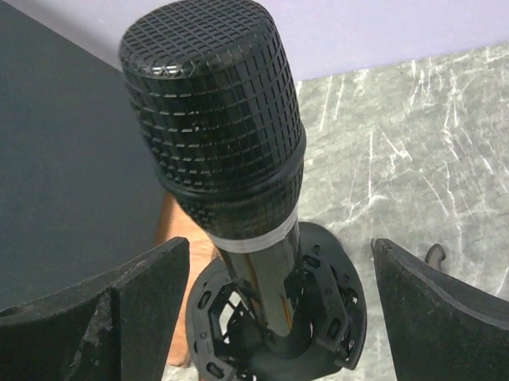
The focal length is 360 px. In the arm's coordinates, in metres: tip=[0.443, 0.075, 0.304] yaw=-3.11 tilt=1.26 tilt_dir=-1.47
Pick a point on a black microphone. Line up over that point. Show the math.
Black microphone: pixel (202, 50)
Where the gripper would land: (279, 244)
Error right in the picture ≈ 0.007 m (measured in the arm's xy plane; from this camera angle, the point appears left of the landing spot)
Error up in the picture ≈ 0.017 m
Picture right, in the arm's axes = (cos(yaw), sin(yaw)) = (cos(-3.11), sin(-3.11)) = (-1.000, -0.032)
Picture up, in the arm's axes = (-sin(yaw), cos(yaw)) = (0.032, -1.000)
Move = error right × picture right + error up × picture up = 0.007 × (-1.000, -0.032) + 0.017 × (0.032, -1.000) = (-0.006, -0.017) m
Target = tip + move = (0.443, 0.075) + (-0.006, -0.017) = (0.437, 0.058) m
Length of the move = √((-0.006)² + (-0.017)²) = 0.018 m
Already lined up (within 0.02 m)? 0.018 < 0.02, so yes
